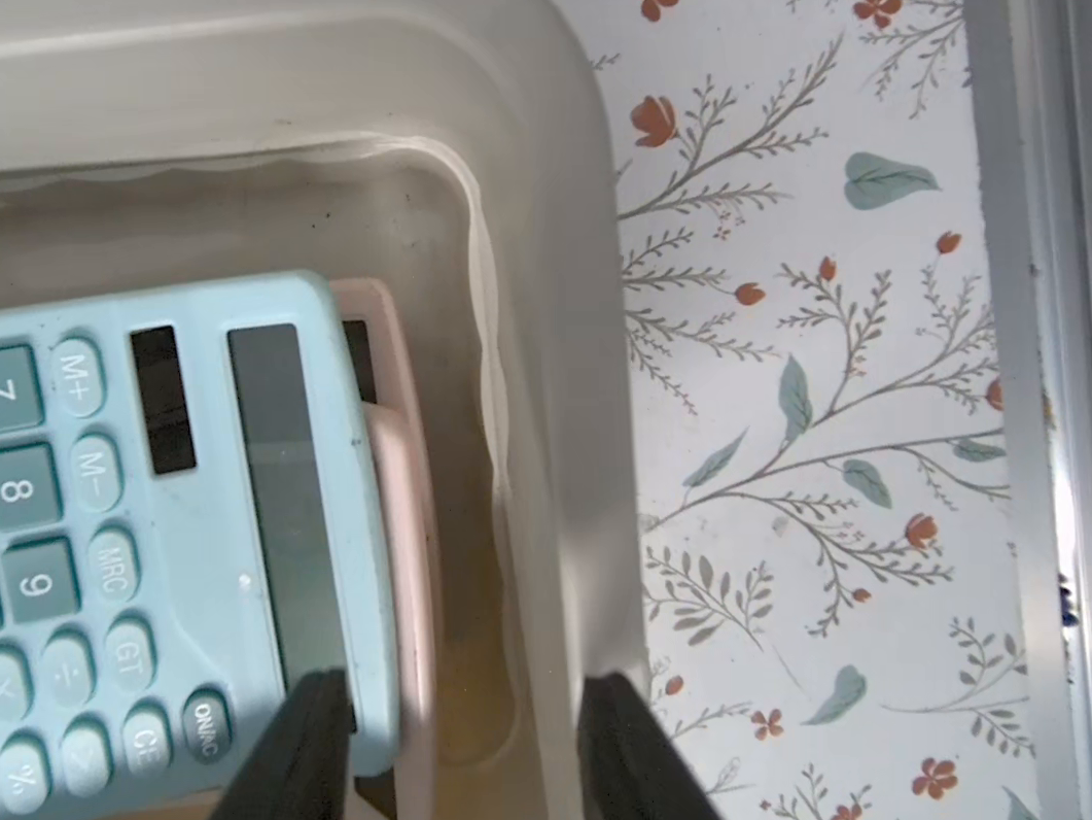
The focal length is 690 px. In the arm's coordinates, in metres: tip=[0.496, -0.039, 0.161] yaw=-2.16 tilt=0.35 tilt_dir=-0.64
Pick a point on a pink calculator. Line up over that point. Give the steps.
Pink calculator: pixel (417, 522)
Where the gripper would land: (467, 414)
Offset right in the image ≈ -0.013 m
Offset up in the image ≈ -0.006 m
Image right, in the arm's axes = (cos(yaw), sin(yaw)) = (cos(-2.16), sin(-2.16)) = (-0.556, -0.831)
Image up, in the arm's axes = (-sin(yaw), cos(yaw)) = (0.831, -0.556)
Move = offset right × image right + offset up × image up = -0.013 × (-0.556, -0.831) + (-0.006) × (0.831, -0.556) = (0.002, 0.014) m
Target = tip + move = (0.496, -0.039) + (0.002, 0.014) = (0.498, -0.025) m
Length of the move = √(0.002² + 0.014²) = 0.014 m
Lined up already (within 0.02 m)? 0.014 < 0.02, so yes
